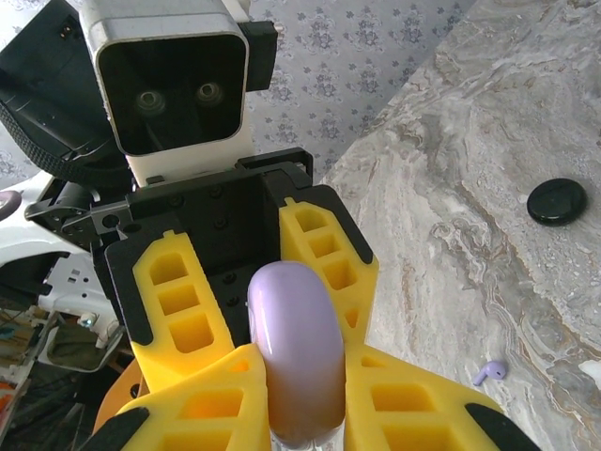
Query: The black round puck near (558, 201) — depth?
Result: 13.5 in.
Query: The lilac earbud — depth?
Result: 13.0 in.
Query: What lateral and vertical jog brings the TCP onto the line toward the lilac earbud?
Result: Right by 6.9 in, then down by 7.4 in.
Query: Checking alignment with the black round puck near (558, 201): does the arm go left or right?
Result: Right.
